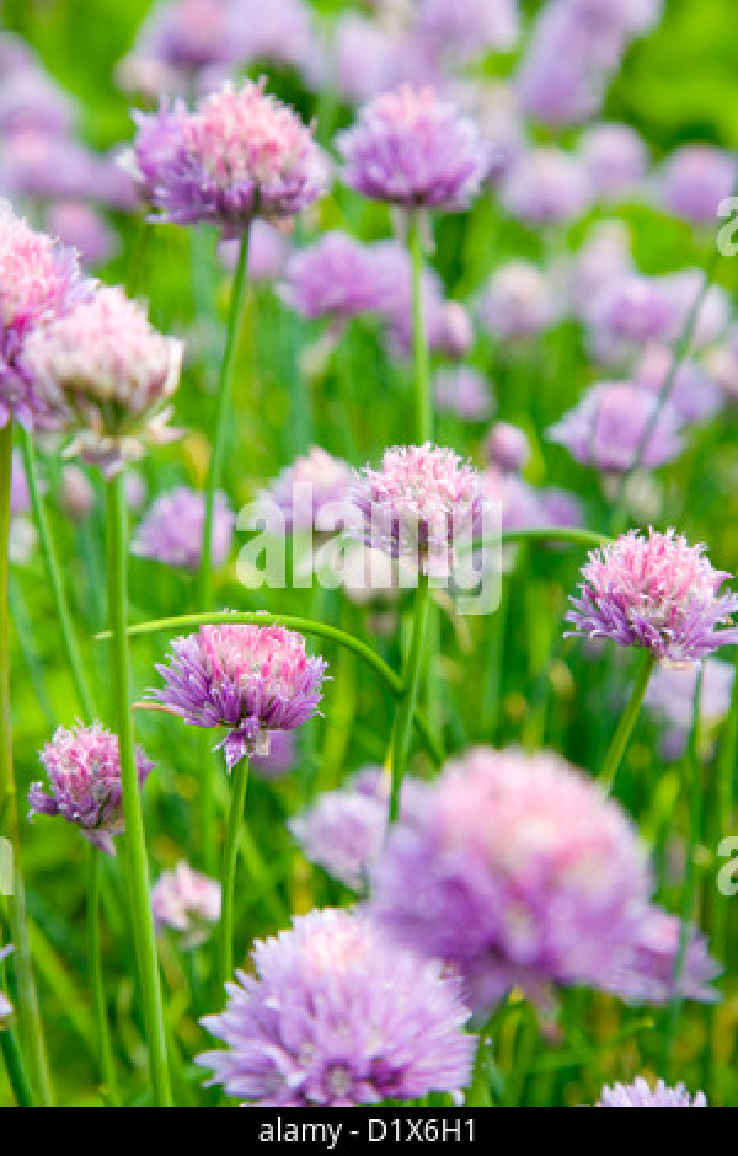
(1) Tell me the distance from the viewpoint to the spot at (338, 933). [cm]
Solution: 34.8 cm
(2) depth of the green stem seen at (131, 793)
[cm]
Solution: 36.0 cm
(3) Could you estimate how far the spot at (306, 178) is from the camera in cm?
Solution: 47.1 cm
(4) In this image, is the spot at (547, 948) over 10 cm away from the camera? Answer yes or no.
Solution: yes
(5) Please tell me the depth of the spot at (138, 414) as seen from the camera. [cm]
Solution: 33.4 cm
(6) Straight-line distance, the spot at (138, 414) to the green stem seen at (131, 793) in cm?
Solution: 7.3 cm
